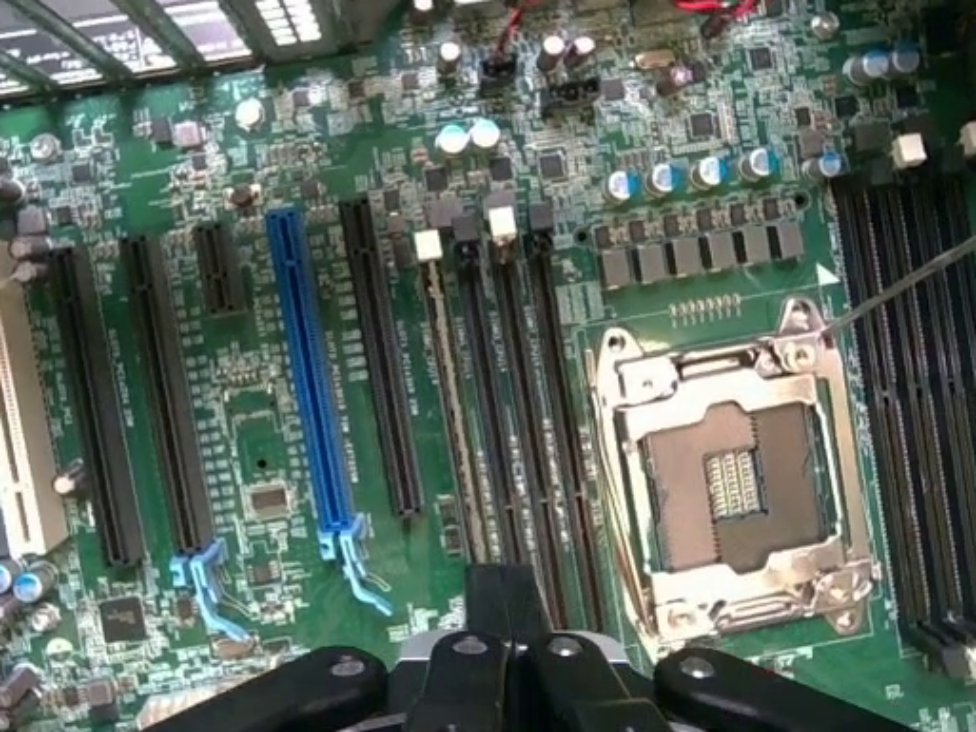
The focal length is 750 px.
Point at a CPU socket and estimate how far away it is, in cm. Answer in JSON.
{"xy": [727, 447], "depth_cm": 22.0}
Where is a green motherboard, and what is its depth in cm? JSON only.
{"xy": [177, 177], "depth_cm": 21.4}
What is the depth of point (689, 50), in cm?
21.9
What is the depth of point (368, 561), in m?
0.218
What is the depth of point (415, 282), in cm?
21.7
